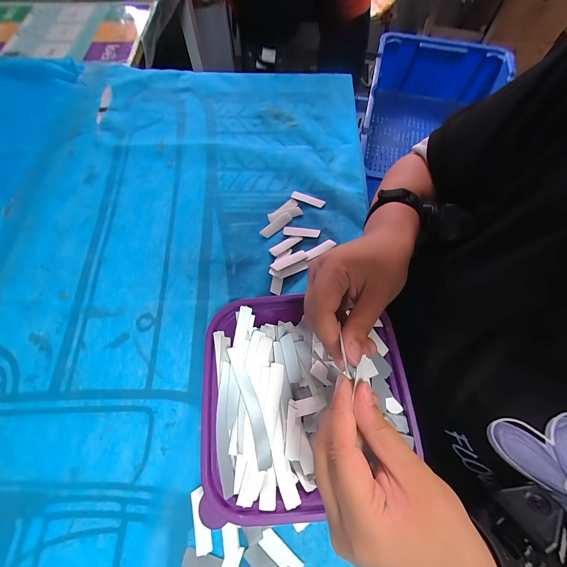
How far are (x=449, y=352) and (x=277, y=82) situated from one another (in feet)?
1.632

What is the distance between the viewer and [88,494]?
0.801ft

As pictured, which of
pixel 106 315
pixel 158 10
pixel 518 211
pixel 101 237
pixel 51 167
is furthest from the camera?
pixel 158 10

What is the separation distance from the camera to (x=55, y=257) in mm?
336

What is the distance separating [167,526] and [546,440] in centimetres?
30.3

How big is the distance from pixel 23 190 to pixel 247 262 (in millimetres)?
348

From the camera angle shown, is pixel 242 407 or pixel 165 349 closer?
pixel 242 407

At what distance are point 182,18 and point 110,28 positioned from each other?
0.273 m

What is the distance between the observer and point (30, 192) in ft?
1.239

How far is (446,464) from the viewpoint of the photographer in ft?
0.780

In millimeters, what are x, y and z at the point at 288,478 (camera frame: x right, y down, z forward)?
(4, 164, 221)

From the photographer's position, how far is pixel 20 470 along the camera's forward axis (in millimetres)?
252

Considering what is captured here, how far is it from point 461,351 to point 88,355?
0.378m

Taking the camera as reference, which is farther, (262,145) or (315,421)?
(262,145)

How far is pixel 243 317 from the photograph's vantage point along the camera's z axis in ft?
0.874

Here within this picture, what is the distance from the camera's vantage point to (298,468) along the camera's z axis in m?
0.227

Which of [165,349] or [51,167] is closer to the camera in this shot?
[165,349]

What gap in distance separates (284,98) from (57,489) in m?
0.588

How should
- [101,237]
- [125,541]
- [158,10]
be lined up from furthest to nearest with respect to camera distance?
1. [158,10]
2. [101,237]
3. [125,541]

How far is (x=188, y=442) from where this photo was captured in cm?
25.2

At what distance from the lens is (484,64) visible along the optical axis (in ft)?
3.338

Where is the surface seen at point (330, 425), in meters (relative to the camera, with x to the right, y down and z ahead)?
(0.027, 0.082, 0.152)

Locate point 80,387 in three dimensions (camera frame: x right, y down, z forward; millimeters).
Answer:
(-215, 110, 279)
